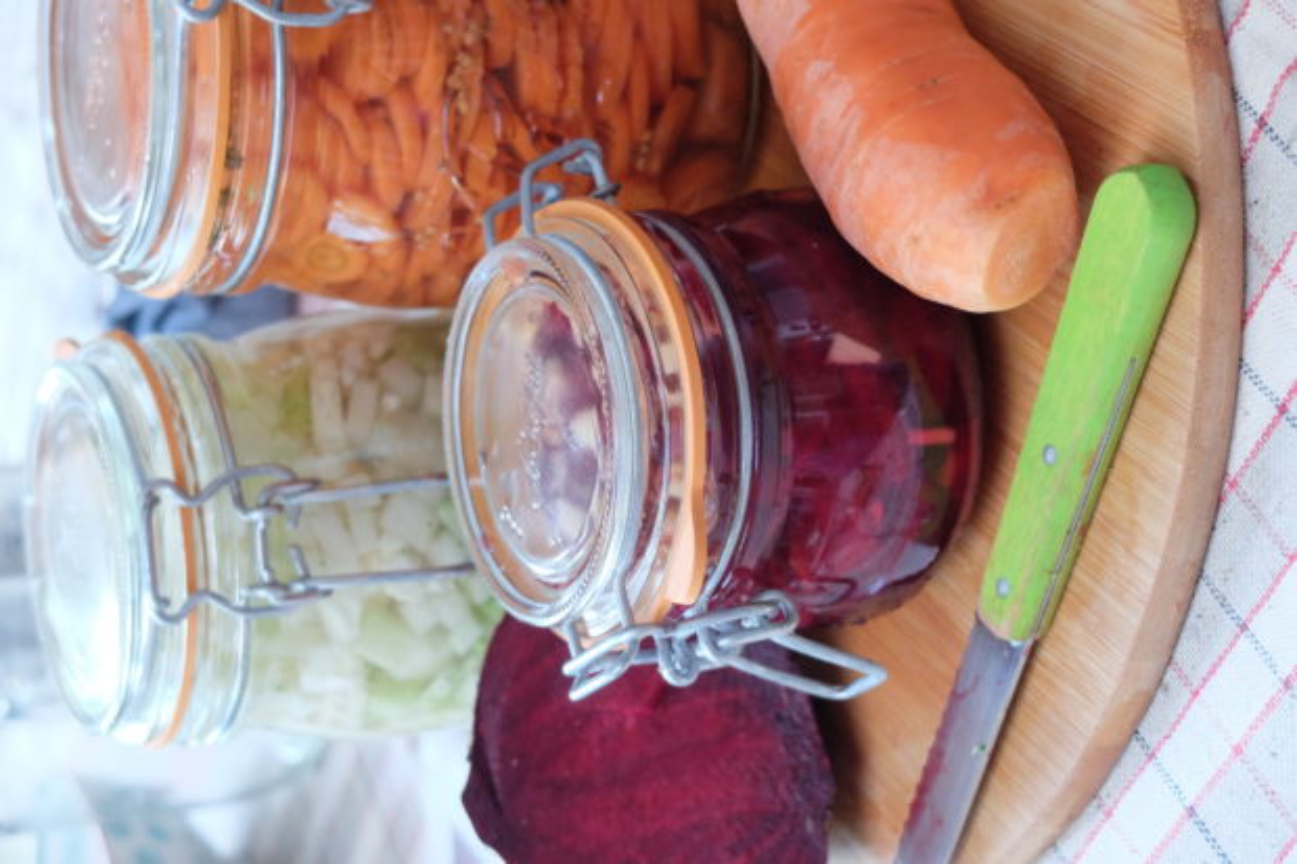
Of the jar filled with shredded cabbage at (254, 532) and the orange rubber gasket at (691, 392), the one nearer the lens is the orange rubber gasket.
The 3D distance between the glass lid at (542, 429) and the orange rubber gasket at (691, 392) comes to 6 cm.
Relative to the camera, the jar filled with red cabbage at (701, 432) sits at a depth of 48 cm.
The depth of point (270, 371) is 62 cm.
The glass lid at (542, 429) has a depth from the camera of 53 cm.
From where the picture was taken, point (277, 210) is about 55 cm away.
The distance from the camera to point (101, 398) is 61 cm.
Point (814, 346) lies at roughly 50 cm from the camera.
